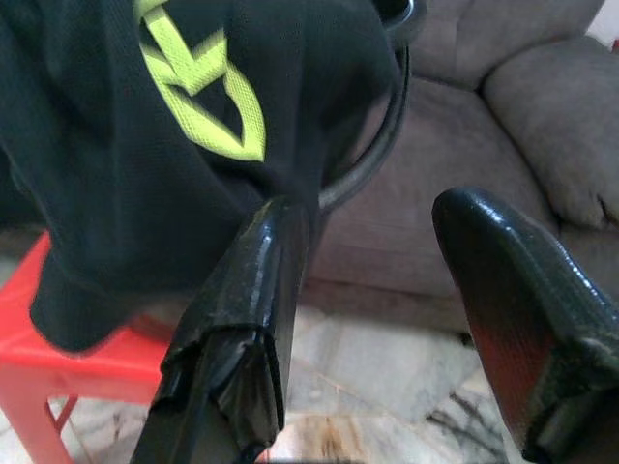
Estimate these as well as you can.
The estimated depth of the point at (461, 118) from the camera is 830 mm.
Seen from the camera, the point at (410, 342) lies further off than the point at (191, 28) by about 830 mm.
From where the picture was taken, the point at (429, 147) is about 720 mm away.
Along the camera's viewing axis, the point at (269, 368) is 60 mm out.
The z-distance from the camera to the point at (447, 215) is 95 mm.
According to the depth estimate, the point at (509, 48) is 918 mm from the camera.
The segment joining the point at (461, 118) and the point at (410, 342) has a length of 519 mm.
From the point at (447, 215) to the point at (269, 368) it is 58 mm.
